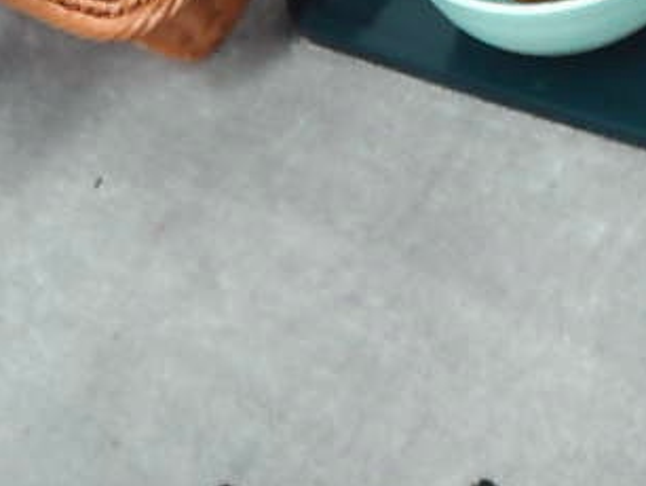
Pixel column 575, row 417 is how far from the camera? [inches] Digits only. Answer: 12.1
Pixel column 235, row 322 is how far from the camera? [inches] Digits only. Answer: 14.5
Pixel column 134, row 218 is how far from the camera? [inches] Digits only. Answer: 16.1
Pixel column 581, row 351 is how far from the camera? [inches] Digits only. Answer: 12.5
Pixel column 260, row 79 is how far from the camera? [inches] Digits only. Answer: 16.5
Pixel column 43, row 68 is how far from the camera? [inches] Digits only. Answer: 18.5
